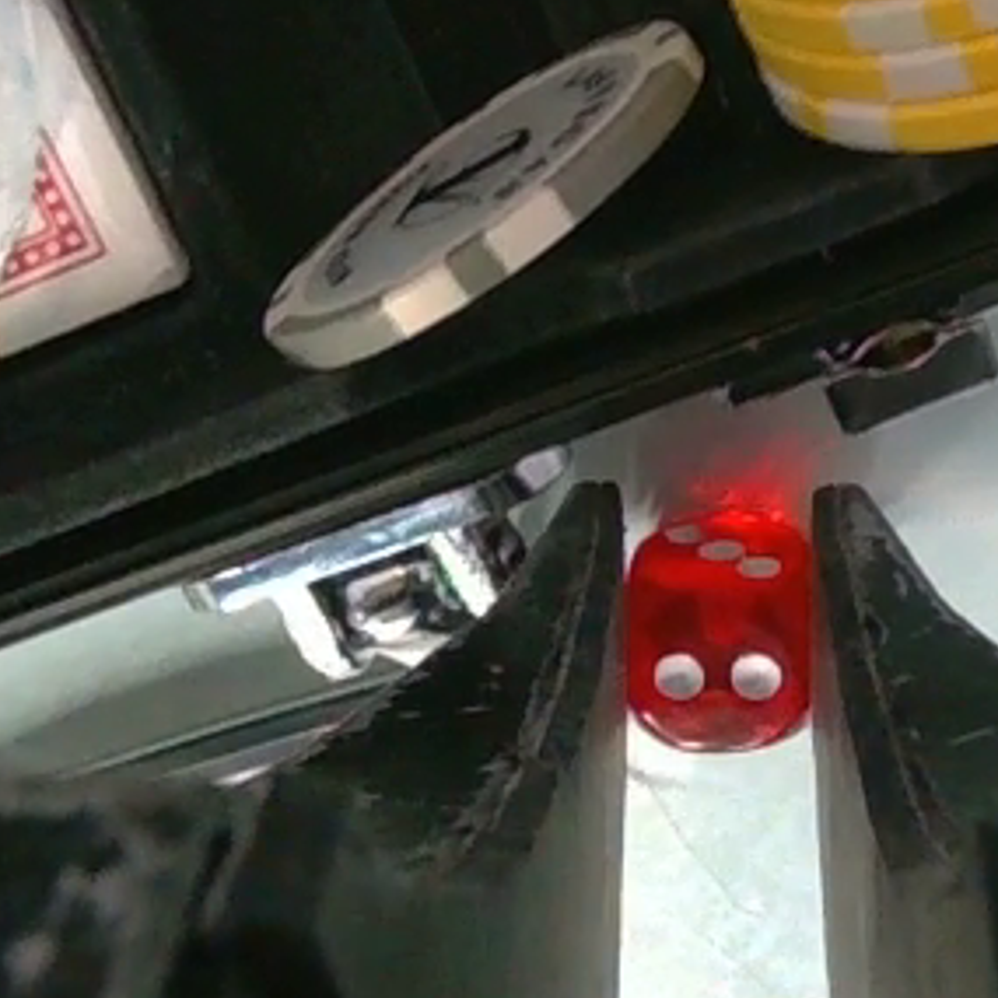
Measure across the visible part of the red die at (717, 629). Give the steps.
Physical span ~ 2.3 cm
Endpoints: (717, 513), (717, 751)
Span in pixels = 751 - 513 = 238 px
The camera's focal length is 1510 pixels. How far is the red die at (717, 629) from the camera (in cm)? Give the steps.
Distance from the camera = focal length * physical span / span in pixels = 1510 * 2.3 / 238 = 14.6 cm
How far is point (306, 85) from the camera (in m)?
0.13
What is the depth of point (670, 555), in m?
0.14
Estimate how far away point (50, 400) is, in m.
0.12
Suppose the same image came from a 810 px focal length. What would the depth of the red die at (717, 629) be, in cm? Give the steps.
Distance from the camera = focal length * physical span / span in pixels = 810 * 2.3 / 238 = 7.8 cm
